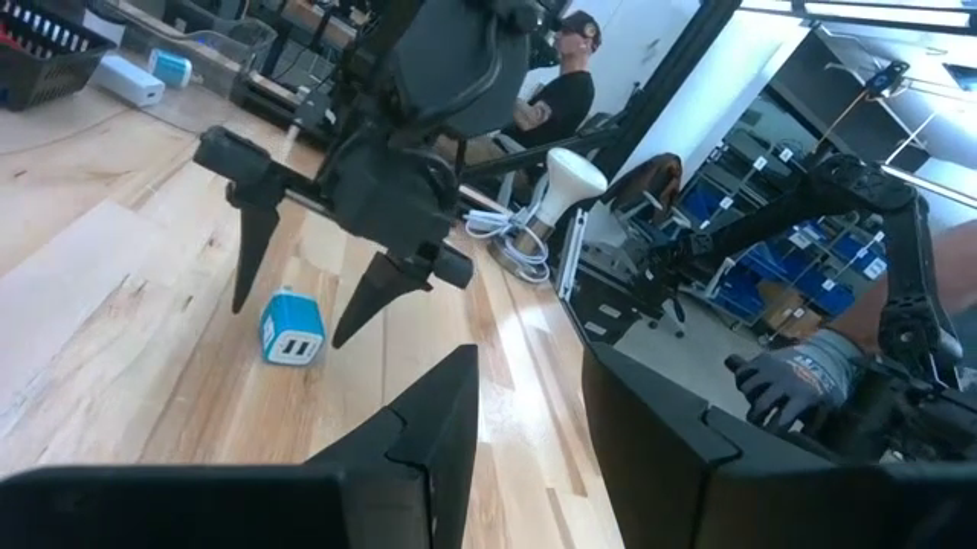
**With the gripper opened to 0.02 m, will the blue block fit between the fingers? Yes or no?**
no

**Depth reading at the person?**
I'd estimate 2.22 m.

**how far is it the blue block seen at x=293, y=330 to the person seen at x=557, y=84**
Roughly 2.16 m in a straight line.

